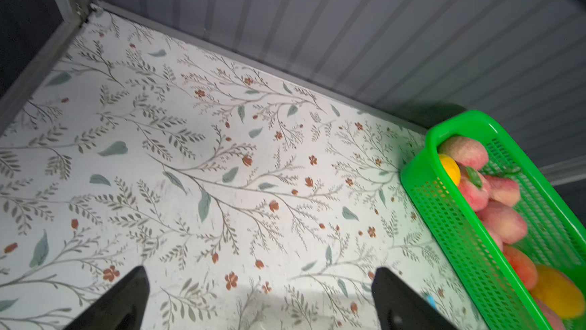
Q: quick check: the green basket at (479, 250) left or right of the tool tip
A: right
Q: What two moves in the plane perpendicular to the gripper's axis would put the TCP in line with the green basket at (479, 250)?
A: 31.8 cm right; 18.5 cm down
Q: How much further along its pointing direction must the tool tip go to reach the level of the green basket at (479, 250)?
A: approx. 17.1 cm
